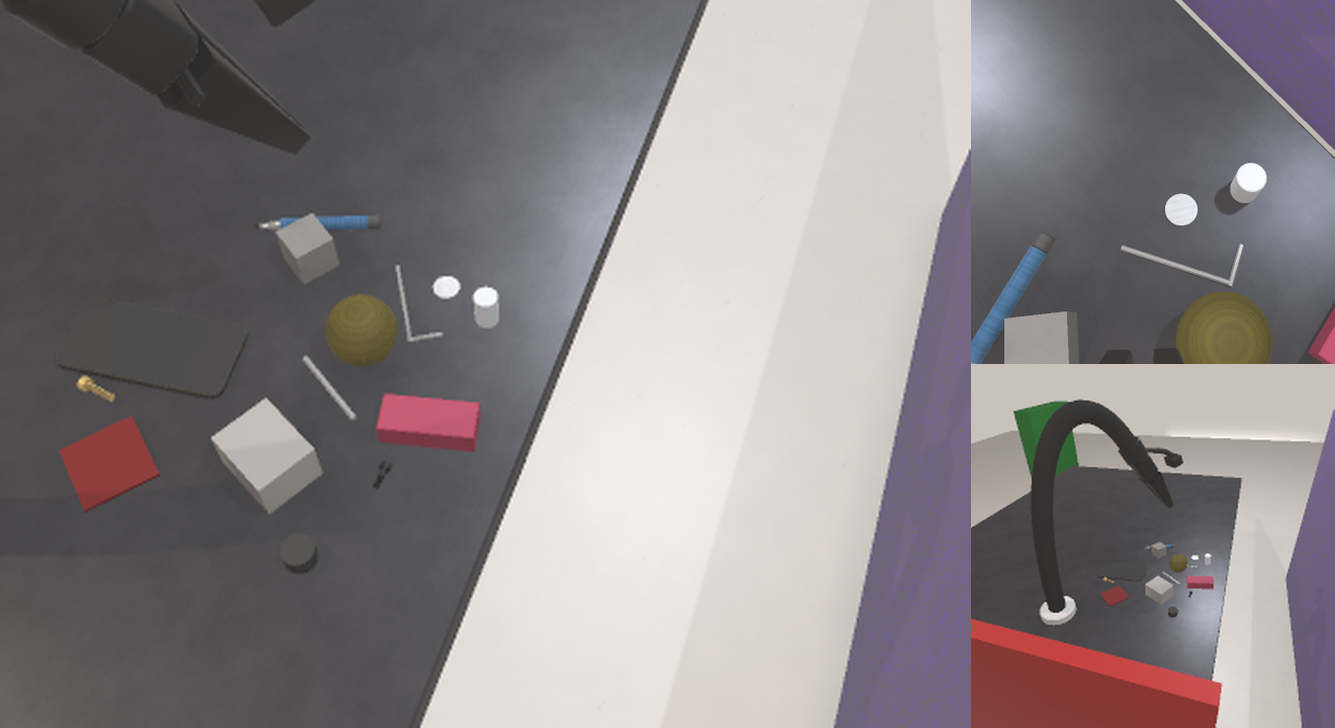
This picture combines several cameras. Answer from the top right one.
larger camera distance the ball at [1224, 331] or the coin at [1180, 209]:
coin
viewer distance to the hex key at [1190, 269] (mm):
314
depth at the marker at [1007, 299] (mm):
302
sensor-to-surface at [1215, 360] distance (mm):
250
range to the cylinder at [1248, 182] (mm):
301
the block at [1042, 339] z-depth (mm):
273
